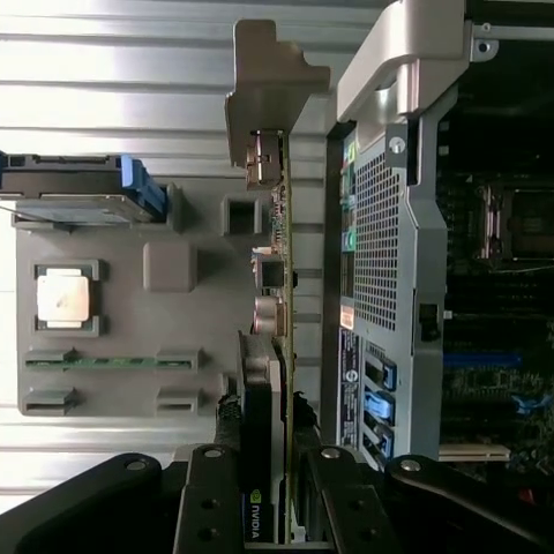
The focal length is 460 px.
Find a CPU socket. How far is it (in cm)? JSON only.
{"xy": [529, 218], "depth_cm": 38.6}
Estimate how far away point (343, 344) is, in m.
0.392
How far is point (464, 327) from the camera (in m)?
0.391
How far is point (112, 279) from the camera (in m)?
0.393
